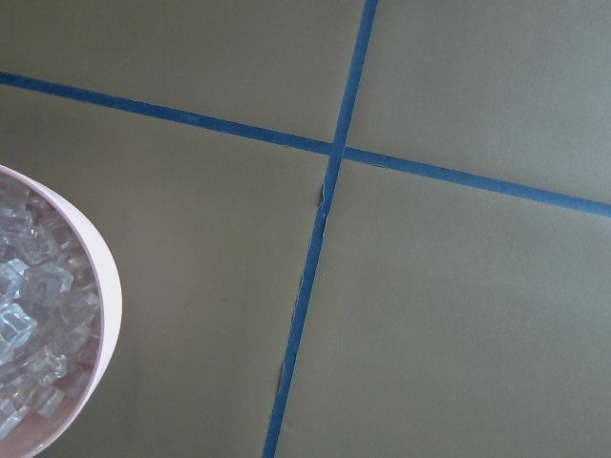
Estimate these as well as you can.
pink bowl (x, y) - x=107, y=263
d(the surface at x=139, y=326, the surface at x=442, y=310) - 0.251m
